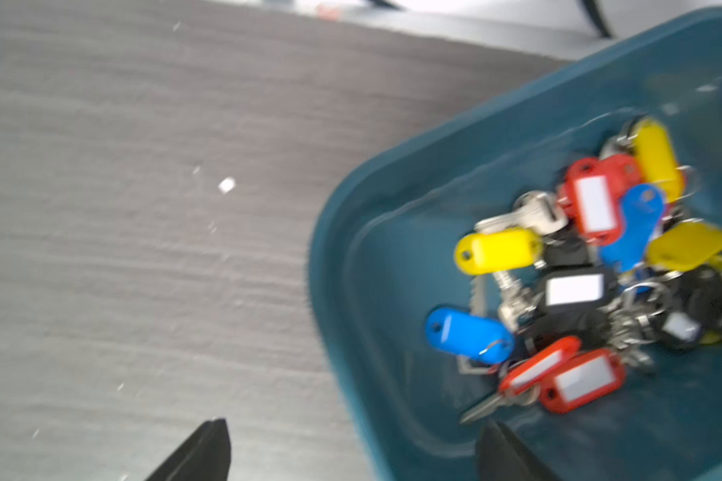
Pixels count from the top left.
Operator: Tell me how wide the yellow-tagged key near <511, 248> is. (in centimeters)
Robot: Probably around 2.1 cm.
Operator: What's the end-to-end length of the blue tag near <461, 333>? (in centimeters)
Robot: About 5.2 cm, I think.
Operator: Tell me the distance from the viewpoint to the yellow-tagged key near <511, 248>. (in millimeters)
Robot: About 198 mm from the camera.
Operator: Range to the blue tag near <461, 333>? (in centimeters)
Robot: It's 19.4 cm away.
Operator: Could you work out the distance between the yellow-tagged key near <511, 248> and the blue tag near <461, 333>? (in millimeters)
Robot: The distance is about 55 mm.
